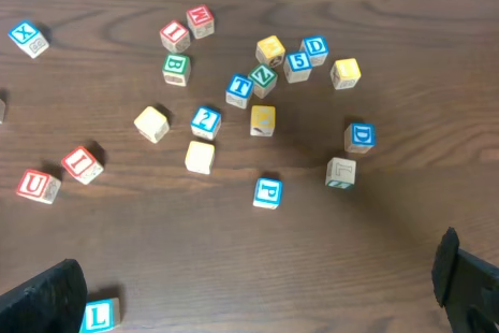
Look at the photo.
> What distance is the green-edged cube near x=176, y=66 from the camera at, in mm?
Approx. 463 mm
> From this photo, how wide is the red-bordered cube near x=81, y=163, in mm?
Approx. 40 mm
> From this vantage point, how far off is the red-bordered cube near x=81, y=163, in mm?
Approx. 411 mm
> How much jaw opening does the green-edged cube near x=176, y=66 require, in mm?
Approx. 35 mm
